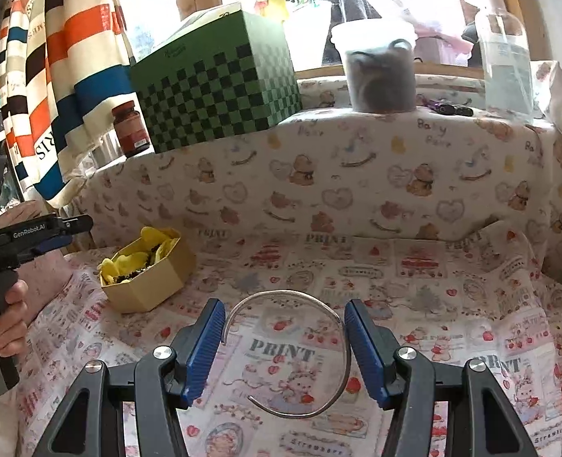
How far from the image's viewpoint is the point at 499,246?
0.651ft

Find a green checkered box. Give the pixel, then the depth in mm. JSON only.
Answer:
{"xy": [220, 85], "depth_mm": 226}

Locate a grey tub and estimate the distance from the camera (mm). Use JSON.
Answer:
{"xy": [379, 73], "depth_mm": 209}

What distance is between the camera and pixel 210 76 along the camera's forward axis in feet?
0.725

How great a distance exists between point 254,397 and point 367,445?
85 millimetres

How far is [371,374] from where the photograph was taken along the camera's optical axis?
0.070m

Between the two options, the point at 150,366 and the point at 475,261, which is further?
the point at 475,261

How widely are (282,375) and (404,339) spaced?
9.8 centimetres

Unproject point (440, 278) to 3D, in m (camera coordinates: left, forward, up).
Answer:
(-0.155, 0.206, -0.048)

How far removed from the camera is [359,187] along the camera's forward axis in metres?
0.265

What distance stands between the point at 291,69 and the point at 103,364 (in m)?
0.357

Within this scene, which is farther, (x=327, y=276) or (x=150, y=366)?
(x=327, y=276)

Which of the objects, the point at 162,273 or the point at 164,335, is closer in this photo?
the point at 164,335

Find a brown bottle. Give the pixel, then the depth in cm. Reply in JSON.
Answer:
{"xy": [132, 128], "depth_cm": 36.8}

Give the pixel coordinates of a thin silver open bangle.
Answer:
[291,349]

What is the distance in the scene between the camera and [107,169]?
1.329 feet

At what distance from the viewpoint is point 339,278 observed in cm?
23.8

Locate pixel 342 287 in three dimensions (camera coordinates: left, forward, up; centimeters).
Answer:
(-5.8, 22.7, -5.5)

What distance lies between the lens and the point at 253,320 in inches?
8.45

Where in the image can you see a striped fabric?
(60, 64)

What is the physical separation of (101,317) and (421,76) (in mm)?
525

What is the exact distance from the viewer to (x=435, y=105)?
0.708 ft
